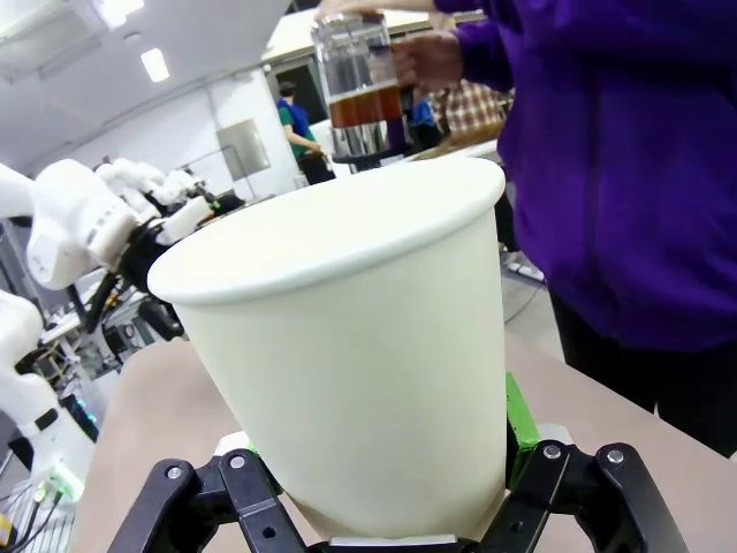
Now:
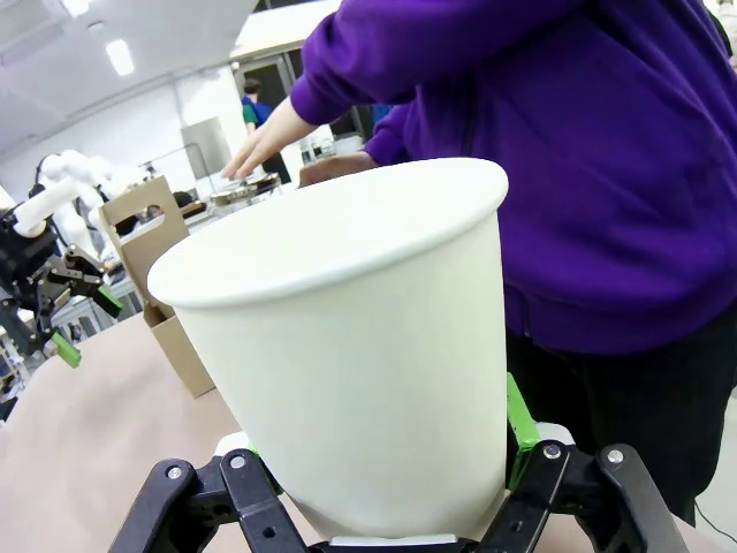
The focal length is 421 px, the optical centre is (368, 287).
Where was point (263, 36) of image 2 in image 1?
[293, 38]
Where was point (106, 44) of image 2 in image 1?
[141, 53]
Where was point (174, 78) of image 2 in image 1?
[207, 83]
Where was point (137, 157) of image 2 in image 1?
[174, 160]
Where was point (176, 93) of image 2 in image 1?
[210, 97]
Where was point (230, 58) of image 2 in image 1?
[262, 60]
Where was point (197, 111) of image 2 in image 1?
[231, 113]
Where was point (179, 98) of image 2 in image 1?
[212, 102]
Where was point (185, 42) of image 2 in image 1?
[218, 47]
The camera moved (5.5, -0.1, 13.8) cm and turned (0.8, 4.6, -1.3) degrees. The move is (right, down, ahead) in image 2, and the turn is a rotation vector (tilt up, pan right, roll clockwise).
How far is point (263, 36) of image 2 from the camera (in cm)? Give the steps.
In image 1: (293, 38)
Lens distortion: too large to triangulate
Depth ≈ 532.4 cm
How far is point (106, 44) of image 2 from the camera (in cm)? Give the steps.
In image 1: (141, 53)
Lens distortion: too large to triangulate
Depth ≈ 290.7 cm
